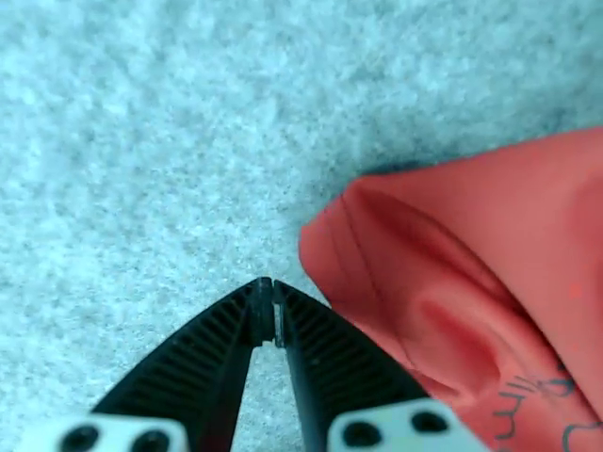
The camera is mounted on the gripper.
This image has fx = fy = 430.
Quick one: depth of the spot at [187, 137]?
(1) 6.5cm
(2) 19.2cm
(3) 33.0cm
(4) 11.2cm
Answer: (4) 11.2cm
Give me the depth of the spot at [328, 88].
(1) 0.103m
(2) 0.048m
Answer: (1) 0.103m
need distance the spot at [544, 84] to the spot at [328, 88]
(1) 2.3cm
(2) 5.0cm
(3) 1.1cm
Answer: (2) 5.0cm
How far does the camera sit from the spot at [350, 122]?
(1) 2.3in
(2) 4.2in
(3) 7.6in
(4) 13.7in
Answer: (2) 4.2in
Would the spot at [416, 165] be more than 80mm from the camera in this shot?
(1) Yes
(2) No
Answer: (1) Yes
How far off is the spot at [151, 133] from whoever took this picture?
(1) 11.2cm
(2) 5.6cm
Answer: (1) 11.2cm
